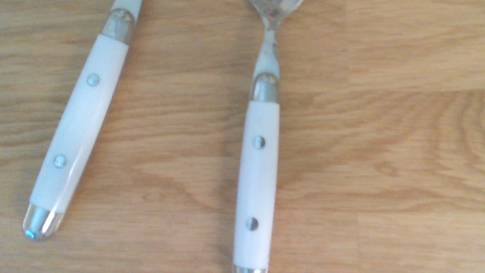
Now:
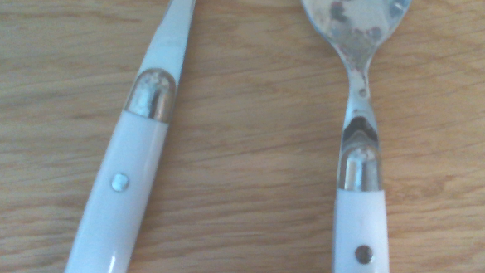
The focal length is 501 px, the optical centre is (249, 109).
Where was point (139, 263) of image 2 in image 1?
[104, 143]
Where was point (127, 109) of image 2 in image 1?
[101, 33]
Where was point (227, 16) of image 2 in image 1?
out of view
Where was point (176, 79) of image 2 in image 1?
[135, 17]
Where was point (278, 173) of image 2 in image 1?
[202, 86]
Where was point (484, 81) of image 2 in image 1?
[343, 31]
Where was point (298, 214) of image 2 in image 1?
[215, 114]
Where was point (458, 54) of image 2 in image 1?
[327, 12]
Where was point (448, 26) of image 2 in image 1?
out of view
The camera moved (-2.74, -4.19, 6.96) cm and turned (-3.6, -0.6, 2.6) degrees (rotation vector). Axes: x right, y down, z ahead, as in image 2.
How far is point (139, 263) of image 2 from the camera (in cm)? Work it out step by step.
Match in image 1: (104, 143)
Lens distortion: small
Corrected for the turn = (104, 143) rotated by (3.6, 0.6, -2.6) degrees = (111, 118)
Parallax in y = 118 - 263 = -145 px
Pixels from centre = 118 - 109 = 9 px
Depth = (focal length * move down - pixels from centre * move ahead) / parallax = (501 * (-4.19) - 9 * 6.96) / (-145) = (-2099.19 - 62.64) / (-145) = -2161.83 / (-145) = 14.9 cm
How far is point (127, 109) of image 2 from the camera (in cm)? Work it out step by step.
Match in image 1: (101, 33)
Lens distortion: small
Corrected for the turn = (101, 33) rotated by (3.6, 0.6, -2.6) degrees = (101, 8)
Parallax in y = 8 - 109 = -101 px
Pixels from centre = 8 - 109 = -101 px
Depth = (focal length * move down - pixels from centre * move ahead) / parallax = (501 * (-4.19) - (-101) * 6.96) / (-101) = (-2099.19 - (-702.96)) / (-101) = -1396.23 / (-101) = 13.8 cm
